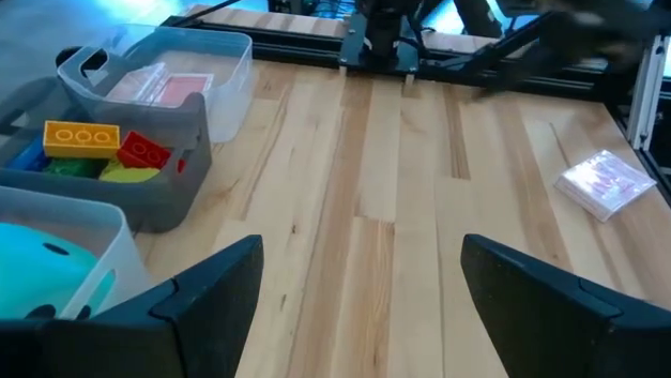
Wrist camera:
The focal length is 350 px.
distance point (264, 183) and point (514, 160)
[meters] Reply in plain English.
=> The estimated distance from point (514, 160) to point (264, 183) is 0.312 m.
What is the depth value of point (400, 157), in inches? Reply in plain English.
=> Point (400, 157) sits 17.0 in from the camera.
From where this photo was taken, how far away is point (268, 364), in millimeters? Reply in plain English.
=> The estimated depth of point (268, 364) from the camera is 268 mm.
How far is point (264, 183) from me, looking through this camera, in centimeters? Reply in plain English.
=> The camera is separated from point (264, 183) by 39.3 cm.
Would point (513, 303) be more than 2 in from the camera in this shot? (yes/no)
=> yes
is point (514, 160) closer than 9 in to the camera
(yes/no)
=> no
